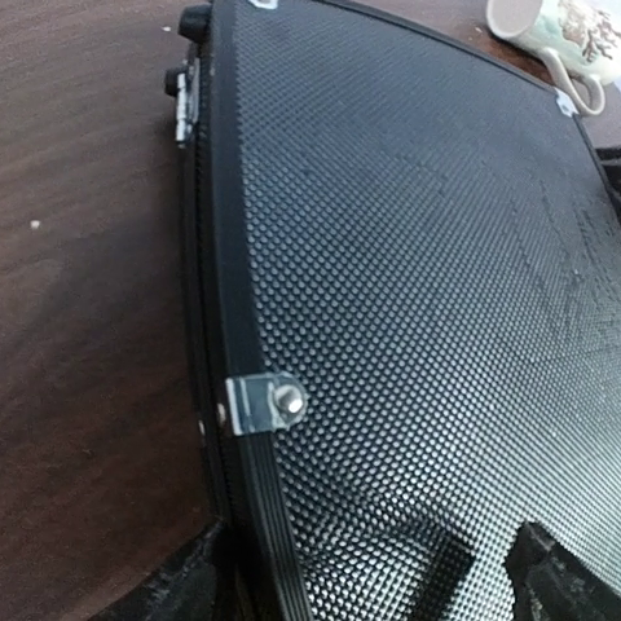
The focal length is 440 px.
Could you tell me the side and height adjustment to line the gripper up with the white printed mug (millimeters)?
right by 196 millimeters; up by 193 millimeters
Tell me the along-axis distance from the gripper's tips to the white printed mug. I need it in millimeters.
333 millimeters
